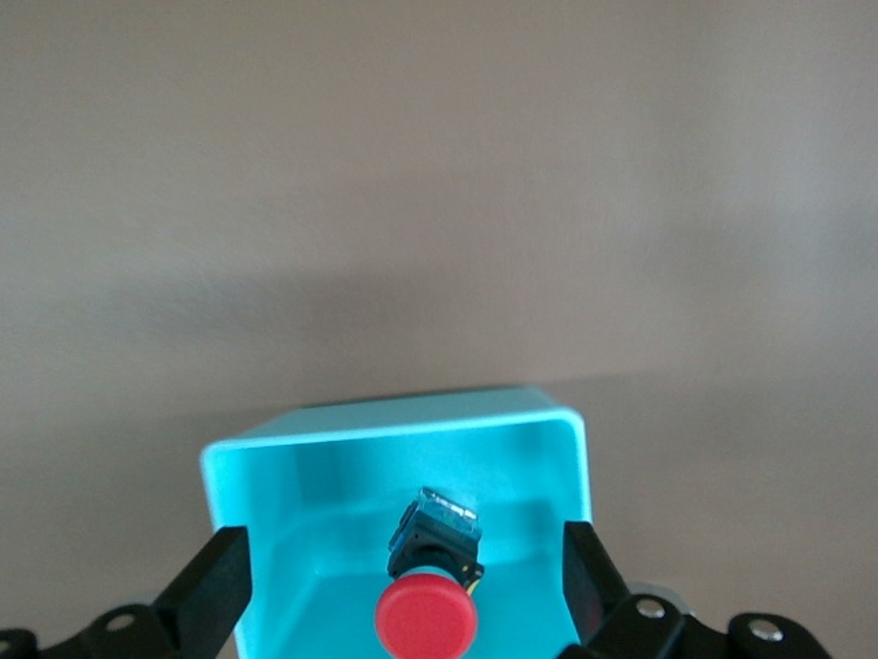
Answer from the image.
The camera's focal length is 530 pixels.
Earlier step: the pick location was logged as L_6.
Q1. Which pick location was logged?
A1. L_6

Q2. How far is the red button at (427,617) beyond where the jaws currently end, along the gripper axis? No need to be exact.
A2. 3 cm

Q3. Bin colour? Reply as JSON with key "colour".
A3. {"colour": "light blue"}

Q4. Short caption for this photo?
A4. Push button in a plastic bin

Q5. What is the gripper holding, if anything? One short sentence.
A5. The gripper is open and doesn't appear to be holding anything.

